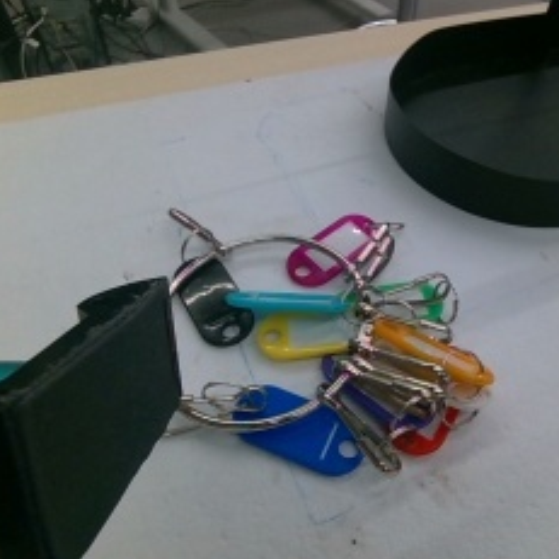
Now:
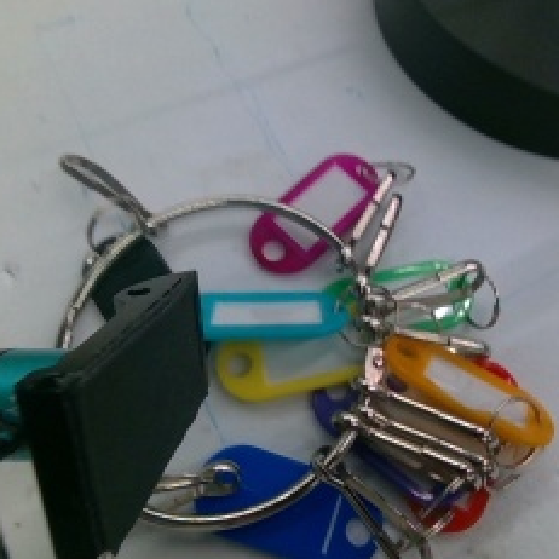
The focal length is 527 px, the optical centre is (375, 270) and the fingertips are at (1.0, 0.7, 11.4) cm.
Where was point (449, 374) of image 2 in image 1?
[418, 340]
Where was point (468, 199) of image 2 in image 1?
[445, 246]
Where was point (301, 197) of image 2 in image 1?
[324, 238]
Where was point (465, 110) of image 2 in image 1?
[447, 193]
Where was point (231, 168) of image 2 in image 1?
[277, 223]
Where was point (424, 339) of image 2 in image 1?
[403, 321]
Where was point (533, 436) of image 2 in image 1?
[478, 379]
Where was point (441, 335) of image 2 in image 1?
[417, 323]
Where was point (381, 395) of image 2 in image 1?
[367, 351]
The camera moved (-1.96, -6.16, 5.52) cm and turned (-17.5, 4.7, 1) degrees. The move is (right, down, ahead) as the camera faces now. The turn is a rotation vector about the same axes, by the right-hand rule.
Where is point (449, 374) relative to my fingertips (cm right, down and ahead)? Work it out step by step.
Same point in image 1: (418, 340)
Lens distortion: small
Corrected for the turn = (418, 340) rotated by (17.5, -4.7, -1) degrees = (374, 177)
Shift in y = 177 − 374 = -197 px
Pixels from centre = 177 − 270 = -93 px
Depth = (focal length × move down − pixels from centre × move ahead) / shift = (527 × (-6.16) − (-93) × 5.52) / (-197) = (-3246.32 − (-513.36)) / (-197) = -2732.96 / (-197) = 13.9 cm
Right of the camera = (x − centre x) × depth / focal length = (449 − 375) × 13.9 / 527 = 2.0 cm
Down from the camera = (y − centre y) × depth / focal length = (374 − 270) × 13.9 / 527 = 2.7 cm
From the fingertips = (right, down, depth) − fingertips = (2.0, 2.7, 13.9) − (1.0, 0.7, 11.4) = (1.0, 2.0, 2.5) cm
Would closing now pinch that exact spot? no
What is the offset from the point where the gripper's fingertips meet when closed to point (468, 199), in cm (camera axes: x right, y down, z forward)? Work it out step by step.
Same point in image 1: (445, 246)
Lens distortion: small
Corrected for the turn = (445, 246) rotated by (17.5, -4.7, -1) degrees = (402, 77)
Shift in y = 77 − 199 = -122 px
Pixels from centre = 77 − 270 = -193 px
Depth = (focal length × move down − pixels from centre × move ahead) / shift = (527 × (-6.16) − (-193) × 5.52) / (-122) = (-3246.32 − (-1065.36)) / (-122) = -2180.96 / (-122) = 17.9 cm
Right of the camera = (x − centre x) × depth / focal length = (468 − 375) × 17.9 / 527 = 3.2 cm
Down from the camera = (y − centre y) × depth / focal length = (199 − 270) × 17.9 / 527 = -2.4 cm
From the fingertips = (right, down, depth) − fingertips = (3.2, -2.4, 17.9) − (1.0, 0.7, 11.4) = (2.2, -3.1, 6.5) cm
Would closing now pinch that exact spot? no
